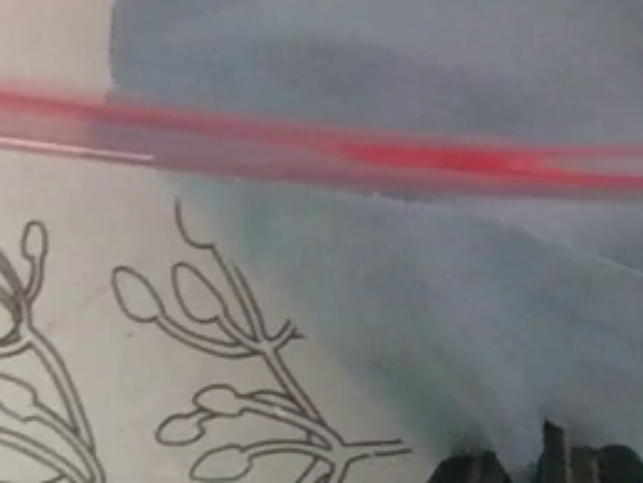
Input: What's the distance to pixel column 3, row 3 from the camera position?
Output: 99 mm
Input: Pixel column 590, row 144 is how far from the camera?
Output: 91 mm
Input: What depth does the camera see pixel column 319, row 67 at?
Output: 94 mm
